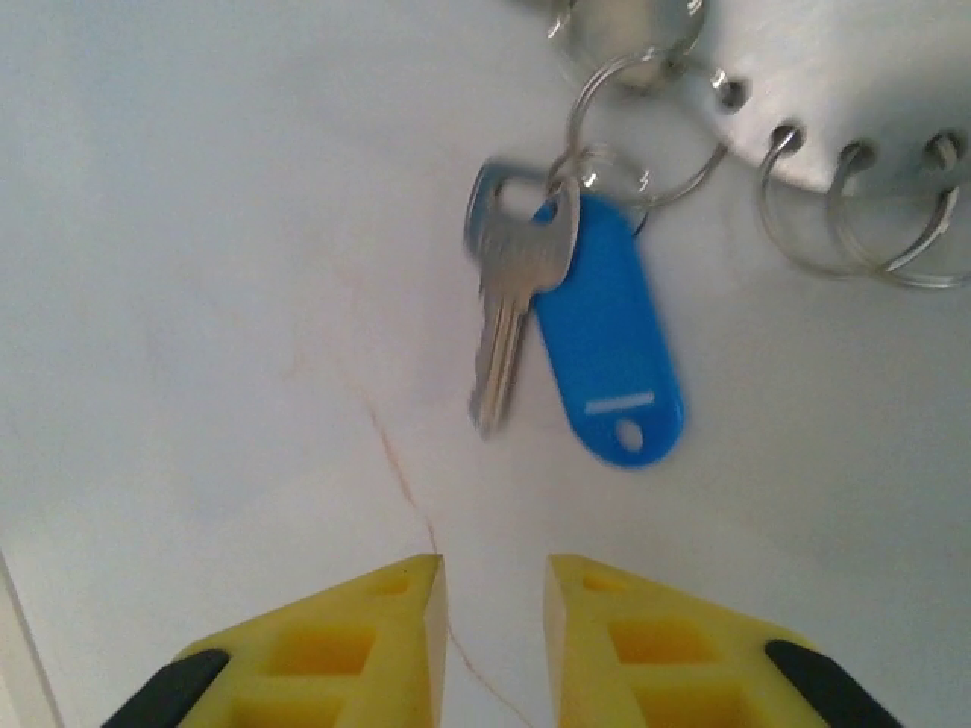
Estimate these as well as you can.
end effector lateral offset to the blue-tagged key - right: 1.7 centimeters
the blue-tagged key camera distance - 10.1 centimeters
